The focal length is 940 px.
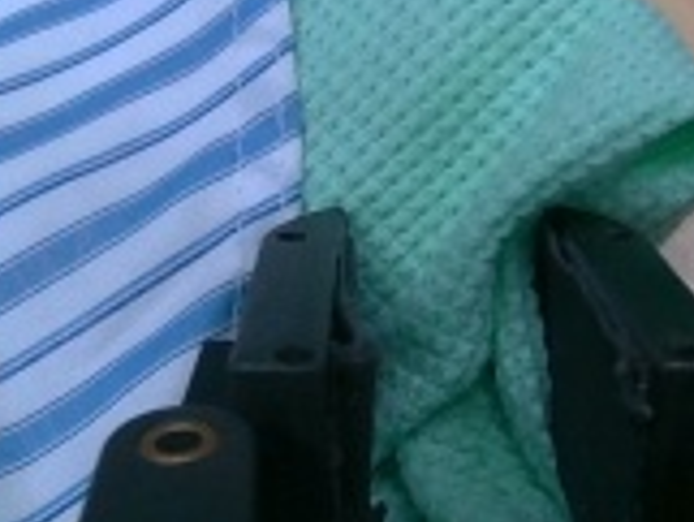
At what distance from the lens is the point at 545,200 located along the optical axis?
0.288 feet

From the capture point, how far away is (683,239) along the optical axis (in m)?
0.119

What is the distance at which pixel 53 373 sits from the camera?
0.093 m

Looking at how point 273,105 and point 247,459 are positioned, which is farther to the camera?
point 273,105

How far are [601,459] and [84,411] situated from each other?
49 millimetres

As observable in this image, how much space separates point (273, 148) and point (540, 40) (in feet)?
0.095

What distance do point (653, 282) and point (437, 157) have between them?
0.082 ft

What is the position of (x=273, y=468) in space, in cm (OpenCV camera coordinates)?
(-0.5, 1.5, 7.0)

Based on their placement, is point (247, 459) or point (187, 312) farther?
point (187, 312)

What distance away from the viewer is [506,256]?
9.0 centimetres

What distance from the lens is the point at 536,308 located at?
0.293 ft

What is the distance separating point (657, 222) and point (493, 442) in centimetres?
2.7

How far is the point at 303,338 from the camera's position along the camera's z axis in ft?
0.234

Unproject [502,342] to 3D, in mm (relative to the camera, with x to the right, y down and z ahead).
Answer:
(15, 8, 91)

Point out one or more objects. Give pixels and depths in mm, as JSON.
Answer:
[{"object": "green cloth", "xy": [467, 243], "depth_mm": 89}]

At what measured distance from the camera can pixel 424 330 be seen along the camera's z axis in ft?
0.293

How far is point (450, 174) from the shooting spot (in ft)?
0.300

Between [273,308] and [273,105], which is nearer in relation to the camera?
[273,308]
